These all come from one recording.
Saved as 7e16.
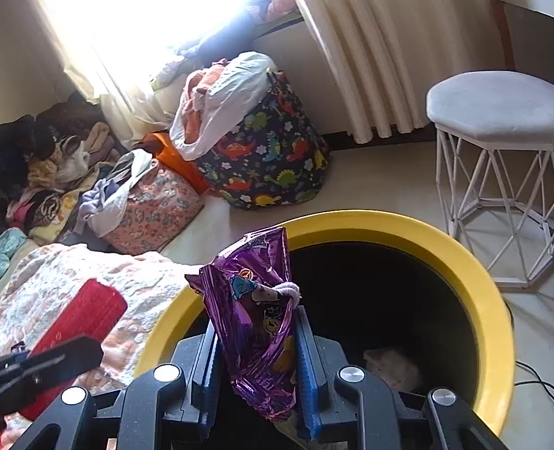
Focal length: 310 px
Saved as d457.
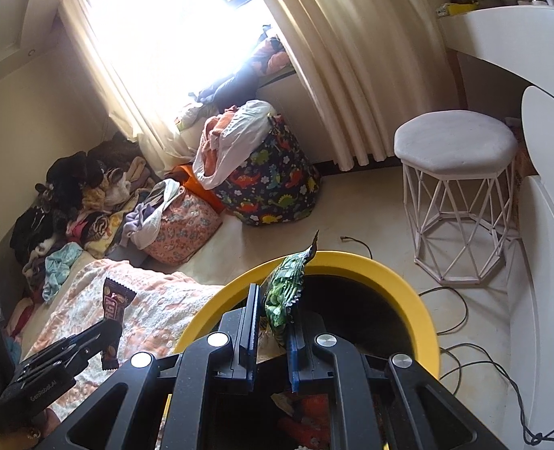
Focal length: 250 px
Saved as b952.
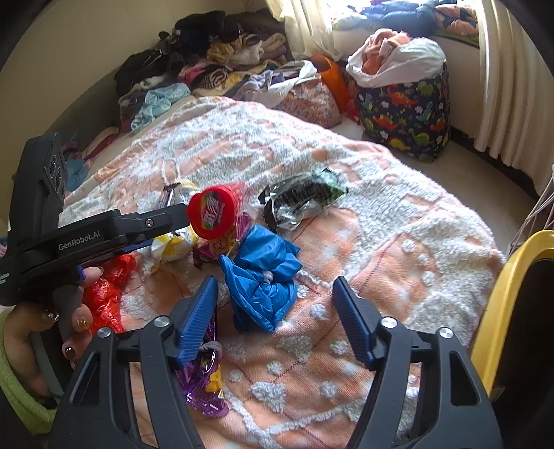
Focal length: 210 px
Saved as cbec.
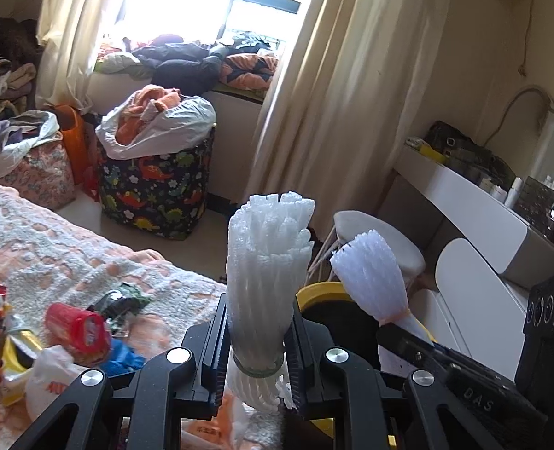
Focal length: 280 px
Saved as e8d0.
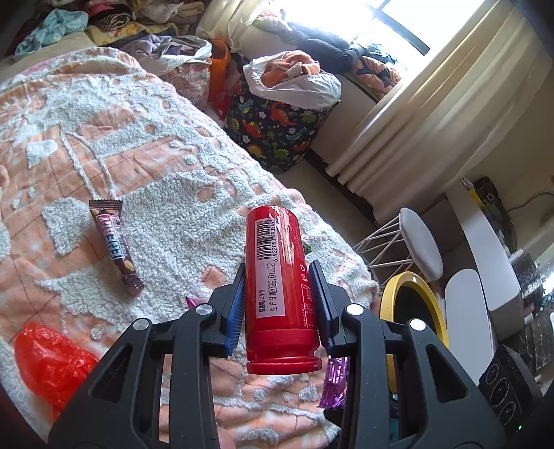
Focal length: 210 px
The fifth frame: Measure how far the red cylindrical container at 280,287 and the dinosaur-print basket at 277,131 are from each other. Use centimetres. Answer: roughly 101.4 cm
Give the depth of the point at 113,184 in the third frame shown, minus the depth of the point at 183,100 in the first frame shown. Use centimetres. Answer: -76.0 cm
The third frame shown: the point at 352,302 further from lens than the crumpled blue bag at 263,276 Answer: no
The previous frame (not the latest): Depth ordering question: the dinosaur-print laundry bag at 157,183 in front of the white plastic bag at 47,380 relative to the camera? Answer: no
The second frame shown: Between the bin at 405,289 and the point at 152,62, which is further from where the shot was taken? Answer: the point at 152,62
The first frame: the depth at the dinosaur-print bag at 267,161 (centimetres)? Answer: roughly 113.5 cm
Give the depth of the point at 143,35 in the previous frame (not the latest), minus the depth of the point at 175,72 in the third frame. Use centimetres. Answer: 37.4 cm
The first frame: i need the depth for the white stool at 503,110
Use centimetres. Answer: roughly 42.9 cm
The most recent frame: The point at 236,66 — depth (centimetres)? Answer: roughly 119.7 cm
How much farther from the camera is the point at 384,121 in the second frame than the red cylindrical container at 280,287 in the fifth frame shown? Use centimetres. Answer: 91.2 cm
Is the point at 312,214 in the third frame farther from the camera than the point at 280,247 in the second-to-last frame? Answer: yes
